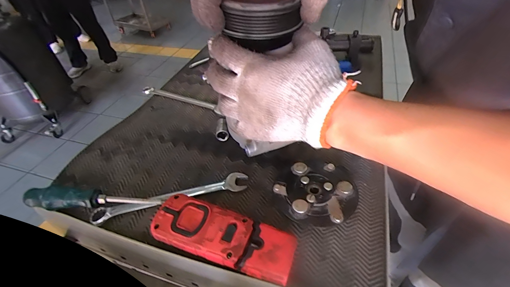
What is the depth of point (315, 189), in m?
0.321
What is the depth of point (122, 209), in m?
0.341
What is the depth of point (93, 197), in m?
0.324
